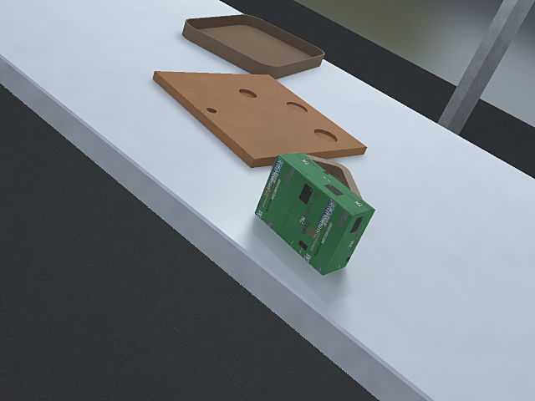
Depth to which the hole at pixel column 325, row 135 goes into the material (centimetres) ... 0.4cm
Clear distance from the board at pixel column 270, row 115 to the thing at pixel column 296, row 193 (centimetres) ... 6.5cm
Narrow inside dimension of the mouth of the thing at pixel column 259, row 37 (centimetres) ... 15.7cm
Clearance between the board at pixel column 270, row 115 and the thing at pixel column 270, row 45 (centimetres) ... 1.0cm
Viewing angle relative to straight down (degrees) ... 61°
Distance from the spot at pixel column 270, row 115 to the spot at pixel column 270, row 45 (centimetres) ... 31.4cm
